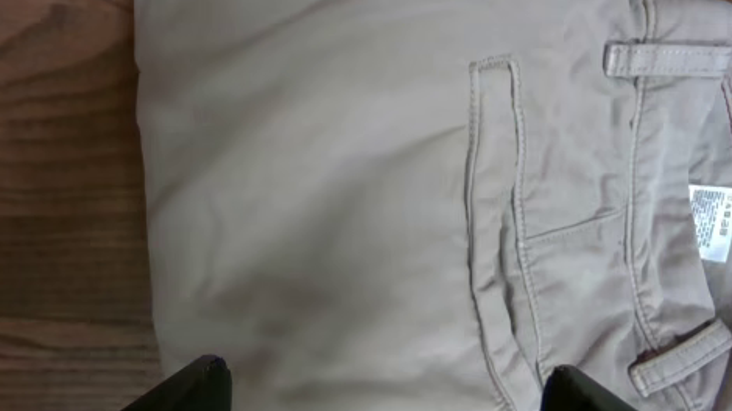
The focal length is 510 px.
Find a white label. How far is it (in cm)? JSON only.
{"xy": [712, 198], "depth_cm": 23.7}
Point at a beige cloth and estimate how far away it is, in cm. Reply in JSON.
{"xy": [436, 134], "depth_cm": 17.9}
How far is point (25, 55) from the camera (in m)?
0.182
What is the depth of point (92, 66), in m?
0.189
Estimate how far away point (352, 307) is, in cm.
17.3
